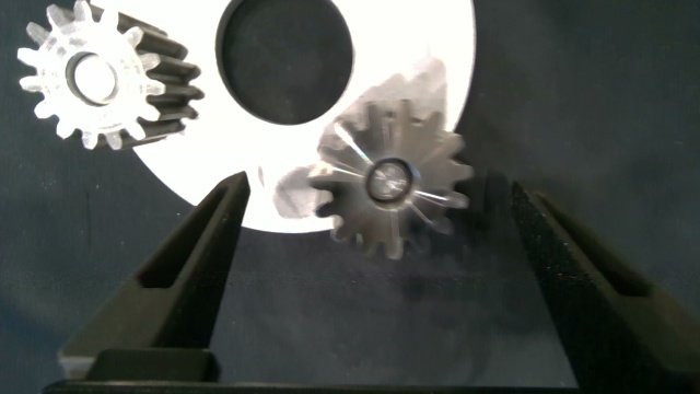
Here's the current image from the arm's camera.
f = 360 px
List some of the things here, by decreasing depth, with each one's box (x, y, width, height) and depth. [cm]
- white ring plate: [93, 0, 383, 233]; 13.2 cm
- silver metal gear: [310, 101, 164, 158]; 10.9 cm
- silver metal gear: [18, 0, 185, 150]; 10.4 cm

